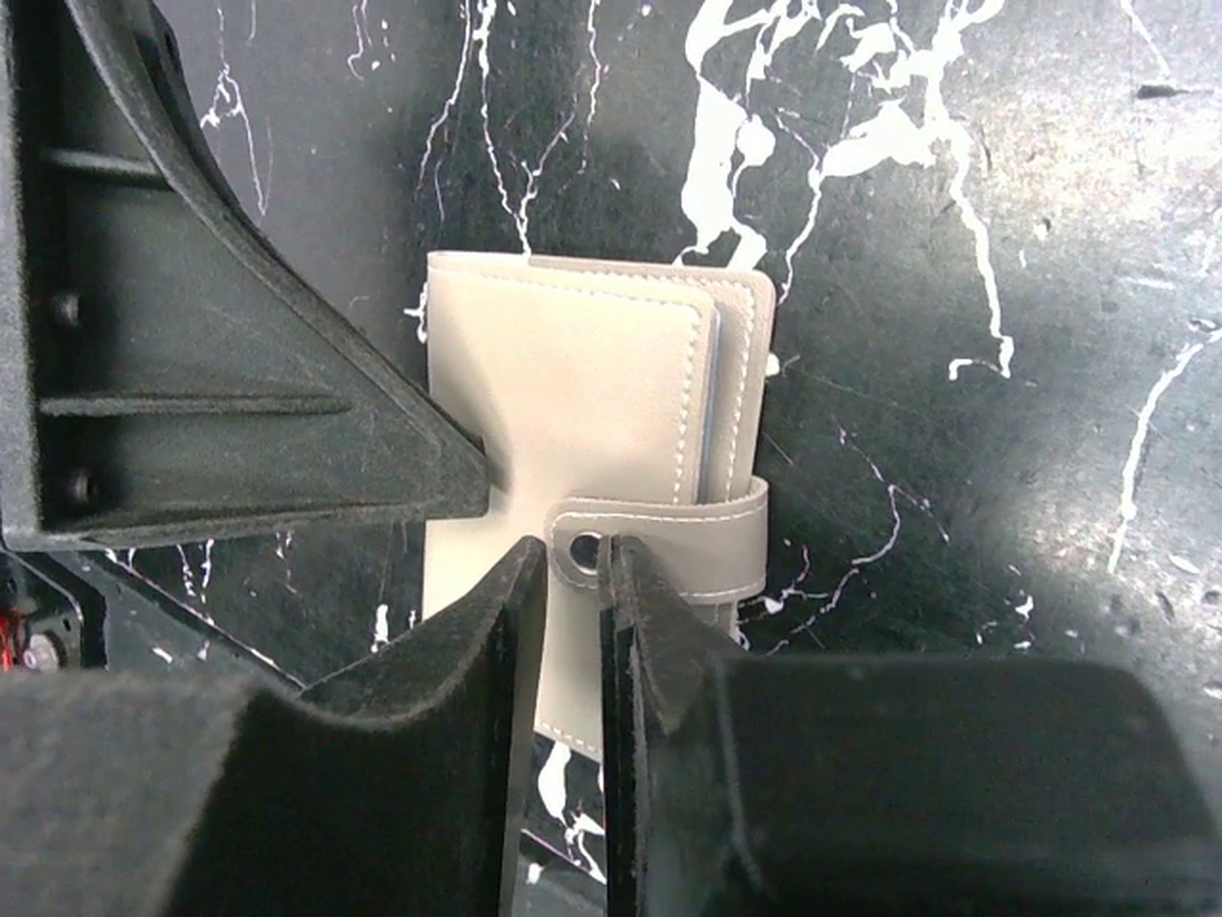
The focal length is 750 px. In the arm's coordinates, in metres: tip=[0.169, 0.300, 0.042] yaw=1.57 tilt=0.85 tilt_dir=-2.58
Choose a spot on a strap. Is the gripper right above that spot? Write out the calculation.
Strap: at (711, 545)
Going straight down, the gripper lands at: (584, 543)
Gap right in the image ≈ 0.026 m
Gap up in the image ≈ 0.003 m
Image right, in the arm's axes = (cos(yaw), sin(yaw)) = (cos(1.57), sin(1.57)) = (0.001, 1.000)
Image up, in the arm's axes = (-sin(yaw), cos(yaw)) = (-1.000, 0.001)
Move = gap right × image right + gap up × image up = 0.026 × (0.001, 1.000) + 0.003 × (-1.000, 0.001) = (-0.003, 0.026) m
Goal = tip + move = (0.169, 0.300) + (-0.003, 0.026) = (0.166, 0.326) m
Distance to move = √((-0.003)² + 0.026²) = 0.026 m
Lined up (within 0.02 m)? 0.026 ≥ 0.02, so no
